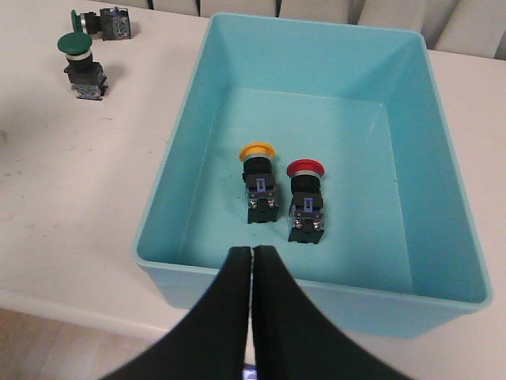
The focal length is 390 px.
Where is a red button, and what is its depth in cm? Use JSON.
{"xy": [304, 191], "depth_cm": 37.0}
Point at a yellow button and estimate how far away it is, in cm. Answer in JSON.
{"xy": [258, 169], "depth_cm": 38.4}
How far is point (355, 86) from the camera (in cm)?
49.4
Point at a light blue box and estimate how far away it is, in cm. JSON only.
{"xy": [198, 118], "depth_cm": 40.3}
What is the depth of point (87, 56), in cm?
45.8
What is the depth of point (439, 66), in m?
0.565
